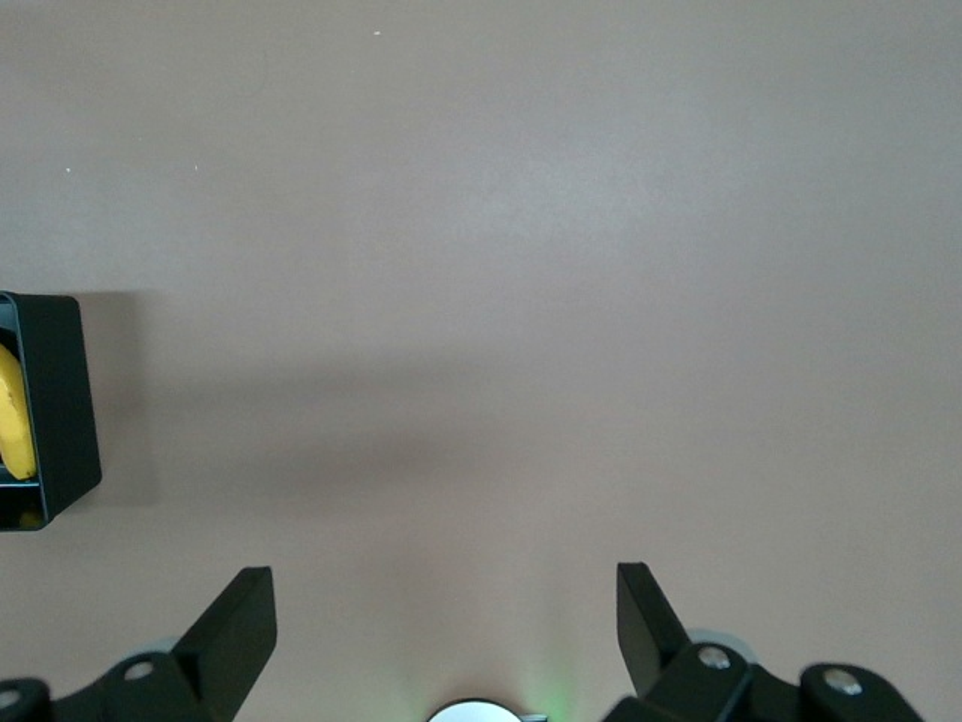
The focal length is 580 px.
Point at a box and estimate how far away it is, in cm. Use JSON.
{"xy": [60, 406], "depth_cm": 59.6}
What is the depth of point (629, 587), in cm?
13.9
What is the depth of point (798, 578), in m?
0.699
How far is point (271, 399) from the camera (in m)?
0.663
